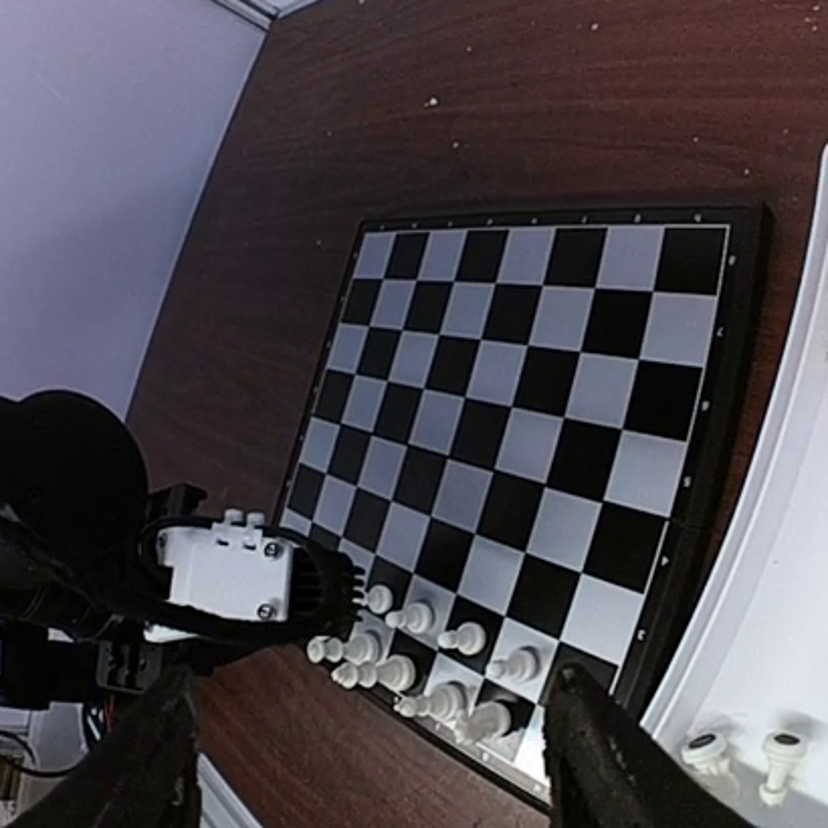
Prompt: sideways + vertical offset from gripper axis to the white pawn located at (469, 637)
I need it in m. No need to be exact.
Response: The alignment correction needed for the white pawn located at (469, 637) in the end effector's frame is 0.05 metres right and 0.16 metres down.

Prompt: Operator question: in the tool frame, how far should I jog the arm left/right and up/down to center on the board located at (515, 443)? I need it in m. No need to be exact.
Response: The sideways and vertical offset from the gripper's axis to the board located at (515, 443) is 0.07 metres right and 0.09 metres down.

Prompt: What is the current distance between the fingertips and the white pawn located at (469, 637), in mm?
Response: The gap between the jaw tips and the white pawn located at (469, 637) is about 229 millimetres.

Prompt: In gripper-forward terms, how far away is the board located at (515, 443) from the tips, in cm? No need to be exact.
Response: The approach-axis offset between the TCP and the board located at (515, 443) is 21 centimetres.

